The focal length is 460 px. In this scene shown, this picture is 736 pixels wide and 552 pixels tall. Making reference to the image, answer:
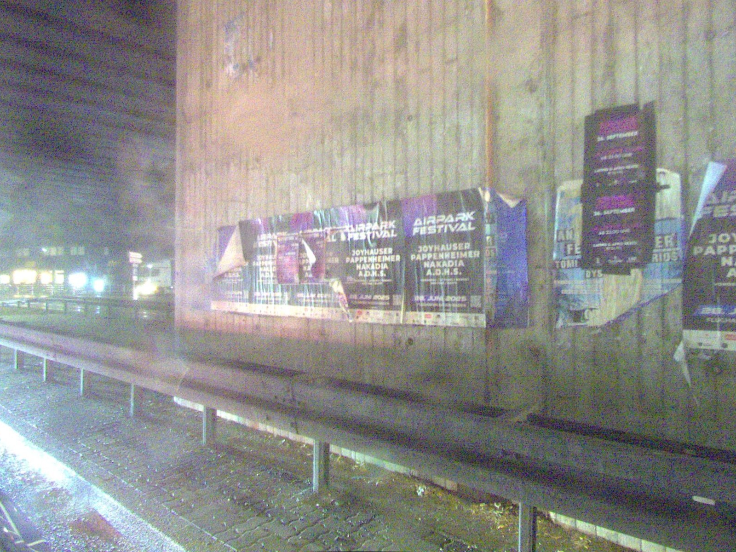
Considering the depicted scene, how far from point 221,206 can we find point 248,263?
0.71m

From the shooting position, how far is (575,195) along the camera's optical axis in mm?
2463

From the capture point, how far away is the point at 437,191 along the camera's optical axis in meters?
2.97

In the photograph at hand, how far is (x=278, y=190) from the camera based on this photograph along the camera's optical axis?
399 cm

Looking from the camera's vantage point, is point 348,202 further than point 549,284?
Yes

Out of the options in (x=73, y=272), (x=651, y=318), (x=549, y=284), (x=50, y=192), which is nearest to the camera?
(x=651, y=318)

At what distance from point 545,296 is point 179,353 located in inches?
304

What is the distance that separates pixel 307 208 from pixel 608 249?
226 centimetres

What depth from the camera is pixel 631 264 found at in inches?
90.0

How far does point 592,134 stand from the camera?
241 cm

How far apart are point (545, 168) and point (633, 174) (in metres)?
0.45

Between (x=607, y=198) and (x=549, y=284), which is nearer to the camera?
(x=607, y=198)

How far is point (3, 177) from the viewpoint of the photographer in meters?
15.4

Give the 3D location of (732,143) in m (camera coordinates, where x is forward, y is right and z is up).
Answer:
(2.05, 1.62, 0.57)

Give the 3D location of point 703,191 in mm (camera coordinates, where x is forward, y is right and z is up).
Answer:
(2137, 1546, 379)

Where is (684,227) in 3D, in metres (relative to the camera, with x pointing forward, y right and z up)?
(2.18, 1.49, 0.22)

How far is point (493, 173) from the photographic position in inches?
109

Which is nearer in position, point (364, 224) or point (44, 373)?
point (364, 224)

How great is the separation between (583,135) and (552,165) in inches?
8.3

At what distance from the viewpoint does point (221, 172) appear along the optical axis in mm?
4525

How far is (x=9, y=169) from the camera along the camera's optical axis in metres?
14.6

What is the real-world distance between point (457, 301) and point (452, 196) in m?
0.65

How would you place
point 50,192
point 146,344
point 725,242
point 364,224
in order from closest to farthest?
1. point 725,242
2. point 364,224
3. point 146,344
4. point 50,192
